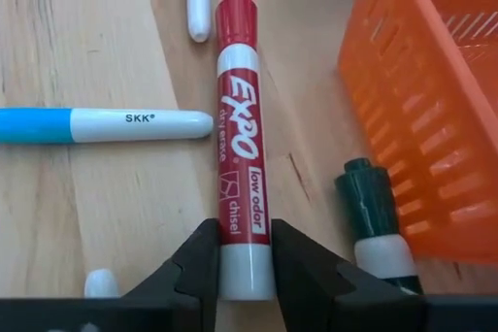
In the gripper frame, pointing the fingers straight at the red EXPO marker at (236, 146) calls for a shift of 0.3 centimeters to the left and 2.8 centimeters up.
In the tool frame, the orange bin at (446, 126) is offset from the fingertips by 4.9 centimeters to the right, 3.9 centimeters up and 1.6 centimeters back.
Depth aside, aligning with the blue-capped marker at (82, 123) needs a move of 5.6 centimeters to the left and 3.5 centimeters up.
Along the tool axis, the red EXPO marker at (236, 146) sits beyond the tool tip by 0.5 centimeters.
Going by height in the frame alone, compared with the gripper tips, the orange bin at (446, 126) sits higher.
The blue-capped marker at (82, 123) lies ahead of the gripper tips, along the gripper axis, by 1.1 centimeters.
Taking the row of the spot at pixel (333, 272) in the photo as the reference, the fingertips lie above it.
